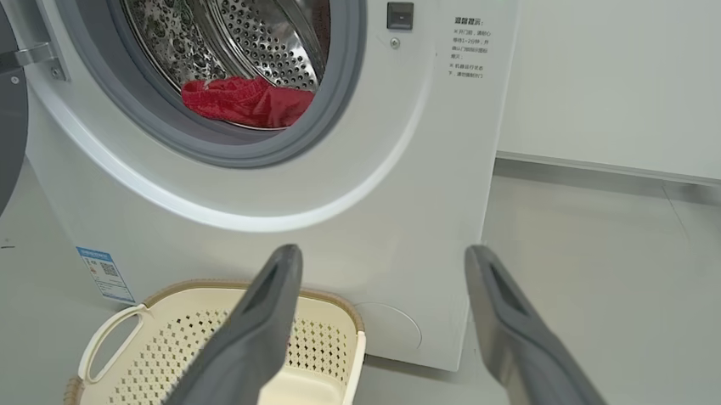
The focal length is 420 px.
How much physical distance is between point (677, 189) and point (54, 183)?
1225mm

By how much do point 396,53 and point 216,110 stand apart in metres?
0.253

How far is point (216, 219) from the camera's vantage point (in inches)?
19.60

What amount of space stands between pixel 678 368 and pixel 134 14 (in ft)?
2.793

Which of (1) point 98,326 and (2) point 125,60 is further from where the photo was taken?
(1) point 98,326

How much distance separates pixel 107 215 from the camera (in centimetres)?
53.7

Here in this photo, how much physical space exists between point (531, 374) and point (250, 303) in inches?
2.01

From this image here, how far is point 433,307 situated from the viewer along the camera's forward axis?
1.560 ft

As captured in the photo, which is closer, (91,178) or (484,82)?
(484,82)

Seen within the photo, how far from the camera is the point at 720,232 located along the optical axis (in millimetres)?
832

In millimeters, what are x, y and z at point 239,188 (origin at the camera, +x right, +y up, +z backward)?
(-138, 16, -478)

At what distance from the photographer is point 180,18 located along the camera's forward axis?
2.192 feet

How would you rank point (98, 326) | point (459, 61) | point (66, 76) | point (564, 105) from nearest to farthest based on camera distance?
1. point (459, 61)
2. point (66, 76)
3. point (98, 326)
4. point (564, 105)

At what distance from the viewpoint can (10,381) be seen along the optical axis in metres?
0.561

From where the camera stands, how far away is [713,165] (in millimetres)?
874

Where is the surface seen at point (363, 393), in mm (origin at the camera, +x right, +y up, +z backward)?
(3, -249, -532)

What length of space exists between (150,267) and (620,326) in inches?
27.73

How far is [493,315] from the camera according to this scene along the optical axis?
0.255ft

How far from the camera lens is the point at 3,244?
2.713 feet

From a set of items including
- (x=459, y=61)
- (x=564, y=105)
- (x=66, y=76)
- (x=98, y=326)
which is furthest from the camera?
(x=564, y=105)

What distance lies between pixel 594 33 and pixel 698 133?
1.027ft

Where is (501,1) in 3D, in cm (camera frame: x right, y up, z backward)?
(9.9, 14.2, -29.7)

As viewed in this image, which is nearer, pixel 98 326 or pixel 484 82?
pixel 484 82
